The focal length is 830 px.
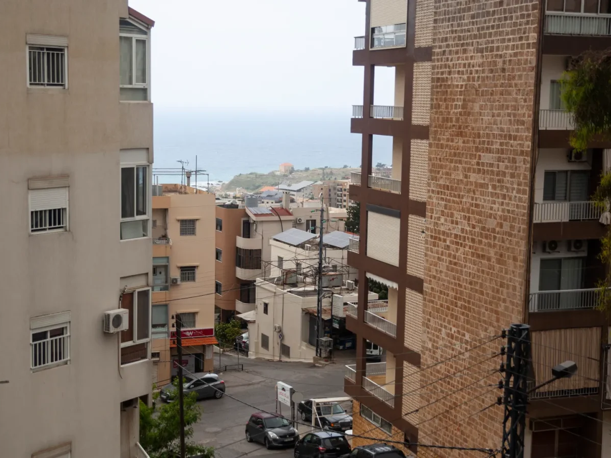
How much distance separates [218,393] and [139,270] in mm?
26323

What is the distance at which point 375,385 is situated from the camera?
2538cm

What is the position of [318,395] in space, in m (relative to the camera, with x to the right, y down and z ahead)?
(0.62, 7.72, 38.49)

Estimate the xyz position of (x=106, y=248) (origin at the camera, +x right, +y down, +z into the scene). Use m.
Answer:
(-3.10, 0.31, 12.84)

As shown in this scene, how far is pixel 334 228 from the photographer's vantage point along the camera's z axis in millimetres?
69772

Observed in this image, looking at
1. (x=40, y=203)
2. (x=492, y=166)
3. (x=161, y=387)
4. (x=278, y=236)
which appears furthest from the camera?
(x=278, y=236)

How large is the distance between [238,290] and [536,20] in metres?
41.2

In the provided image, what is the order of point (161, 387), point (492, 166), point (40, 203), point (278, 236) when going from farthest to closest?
point (278, 236)
point (161, 387)
point (492, 166)
point (40, 203)

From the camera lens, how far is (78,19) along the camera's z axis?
12207mm

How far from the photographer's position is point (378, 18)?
2532 cm

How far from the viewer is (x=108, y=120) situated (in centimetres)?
1274

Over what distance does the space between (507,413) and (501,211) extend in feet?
20.4

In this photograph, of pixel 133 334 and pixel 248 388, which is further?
pixel 248 388

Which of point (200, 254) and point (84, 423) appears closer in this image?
point (84, 423)

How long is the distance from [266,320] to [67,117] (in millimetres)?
37914

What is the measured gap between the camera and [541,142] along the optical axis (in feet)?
63.0

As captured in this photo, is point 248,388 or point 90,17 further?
point 248,388

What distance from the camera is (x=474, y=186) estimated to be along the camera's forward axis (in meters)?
20.9

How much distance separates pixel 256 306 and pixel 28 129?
38.5m

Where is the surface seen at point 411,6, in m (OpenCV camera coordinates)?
(2.94, -6.19, 23.26)

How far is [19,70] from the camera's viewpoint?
11502 mm

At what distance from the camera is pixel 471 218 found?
21.1m

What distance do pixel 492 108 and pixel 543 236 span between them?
3.32 m
